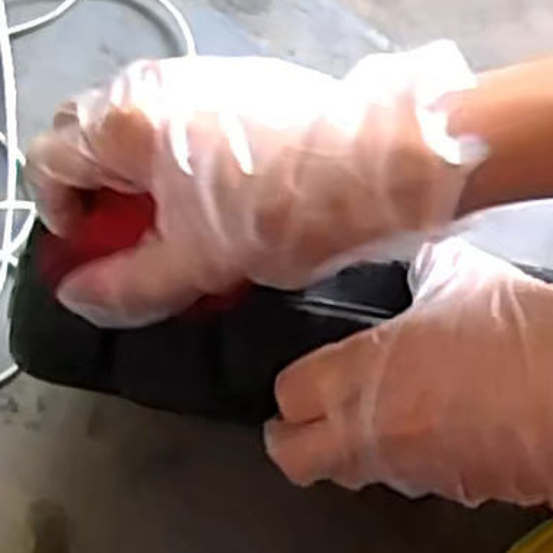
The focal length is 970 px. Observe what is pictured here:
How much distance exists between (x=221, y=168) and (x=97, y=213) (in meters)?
0.05

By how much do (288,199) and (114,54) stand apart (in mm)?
449

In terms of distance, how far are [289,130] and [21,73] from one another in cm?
44.0

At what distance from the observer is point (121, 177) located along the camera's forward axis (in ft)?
1.04

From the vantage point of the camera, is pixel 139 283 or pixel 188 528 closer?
pixel 139 283

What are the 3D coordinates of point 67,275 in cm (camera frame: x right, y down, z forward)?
(-7.6, 0.0, 34.8)

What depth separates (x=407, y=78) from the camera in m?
0.32

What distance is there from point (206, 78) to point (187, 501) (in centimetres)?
36.5

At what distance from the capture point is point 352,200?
310 millimetres

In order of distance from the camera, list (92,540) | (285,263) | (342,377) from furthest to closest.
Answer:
(92,540) → (342,377) → (285,263)

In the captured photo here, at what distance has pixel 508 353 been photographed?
0.34 metres

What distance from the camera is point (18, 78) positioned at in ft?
2.28

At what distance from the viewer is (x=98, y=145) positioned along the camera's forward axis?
312mm

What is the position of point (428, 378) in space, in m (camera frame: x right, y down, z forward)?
(0.051, 0.034, 0.343)

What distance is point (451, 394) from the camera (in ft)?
1.11

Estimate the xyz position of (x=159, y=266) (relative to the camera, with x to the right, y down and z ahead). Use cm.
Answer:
(-4.0, -0.3, 32.7)

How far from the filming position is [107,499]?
61.4cm

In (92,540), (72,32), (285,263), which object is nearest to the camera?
(285,263)

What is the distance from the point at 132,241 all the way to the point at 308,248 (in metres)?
0.06

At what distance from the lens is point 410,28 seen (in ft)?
2.68

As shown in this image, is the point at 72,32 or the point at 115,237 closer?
the point at 115,237

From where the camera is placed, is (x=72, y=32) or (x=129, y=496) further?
(x=72, y=32)

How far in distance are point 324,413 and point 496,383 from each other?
0.06 m
